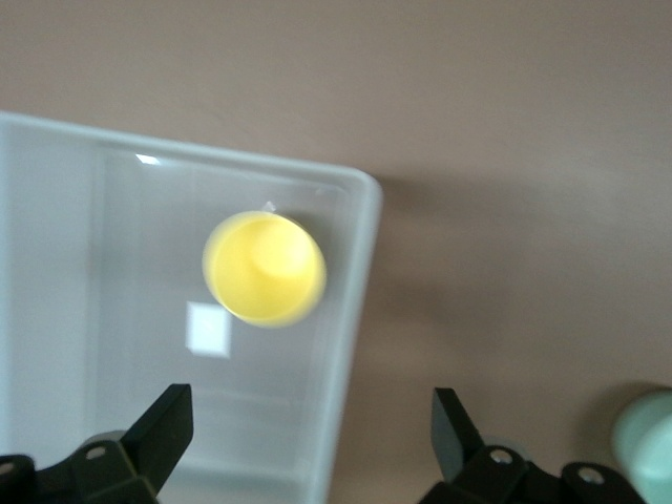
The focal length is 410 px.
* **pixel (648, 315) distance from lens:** 0.375 metres.
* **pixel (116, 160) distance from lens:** 0.343 metres.
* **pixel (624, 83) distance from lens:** 0.336 metres.
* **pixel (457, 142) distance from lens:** 0.344 metres.
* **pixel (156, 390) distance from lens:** 0.385 metres.
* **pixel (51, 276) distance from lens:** 0.317 metres.
